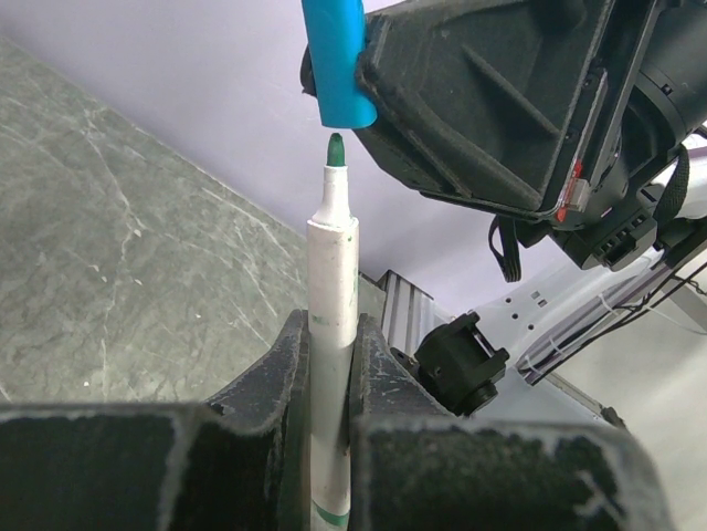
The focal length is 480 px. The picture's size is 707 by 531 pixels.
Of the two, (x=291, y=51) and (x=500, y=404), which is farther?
(x=500, y=404)

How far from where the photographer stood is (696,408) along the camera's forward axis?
1087mm

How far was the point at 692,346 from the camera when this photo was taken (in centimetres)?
100.0

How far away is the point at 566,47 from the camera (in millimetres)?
141

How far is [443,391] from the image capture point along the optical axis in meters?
0.480

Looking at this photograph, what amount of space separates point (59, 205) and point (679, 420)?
51.72 inches

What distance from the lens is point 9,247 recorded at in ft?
1.386

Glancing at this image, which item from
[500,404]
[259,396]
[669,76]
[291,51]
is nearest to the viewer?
[259,396]

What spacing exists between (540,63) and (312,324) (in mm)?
103

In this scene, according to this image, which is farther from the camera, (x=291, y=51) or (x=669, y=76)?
(x=291, y=51)

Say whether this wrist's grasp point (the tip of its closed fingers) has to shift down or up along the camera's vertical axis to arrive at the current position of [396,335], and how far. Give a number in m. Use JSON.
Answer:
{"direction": "down", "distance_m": 0.081}

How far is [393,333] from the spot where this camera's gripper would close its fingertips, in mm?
533

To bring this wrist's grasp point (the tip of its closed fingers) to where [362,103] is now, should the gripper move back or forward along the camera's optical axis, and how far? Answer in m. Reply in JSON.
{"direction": "back", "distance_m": 0.053}

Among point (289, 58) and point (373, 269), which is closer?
point (289, 58)

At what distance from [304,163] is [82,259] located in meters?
0.361

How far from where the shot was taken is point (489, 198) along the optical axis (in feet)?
0.453

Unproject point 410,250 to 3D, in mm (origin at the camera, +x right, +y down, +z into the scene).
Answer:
(93, -24, 779)

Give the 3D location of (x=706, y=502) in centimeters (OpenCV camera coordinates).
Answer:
(95.4, 64.0, 125.4)

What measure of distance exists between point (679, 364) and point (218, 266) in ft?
3.326

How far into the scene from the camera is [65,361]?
37.8 cm

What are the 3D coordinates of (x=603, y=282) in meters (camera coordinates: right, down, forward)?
(0.254, 0.017, 0.477)

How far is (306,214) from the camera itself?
77.0 cm

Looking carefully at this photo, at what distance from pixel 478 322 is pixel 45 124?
54.9 centimetres

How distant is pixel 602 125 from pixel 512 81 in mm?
45

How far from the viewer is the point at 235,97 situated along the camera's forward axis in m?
0.698

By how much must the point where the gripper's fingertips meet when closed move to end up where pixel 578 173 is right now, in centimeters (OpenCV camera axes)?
(7.6, -4.8, 0.3)

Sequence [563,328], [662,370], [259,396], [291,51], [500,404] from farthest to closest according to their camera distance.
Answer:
[662,370] > [563,328] > [500,404] > [291,51] > [259,396]
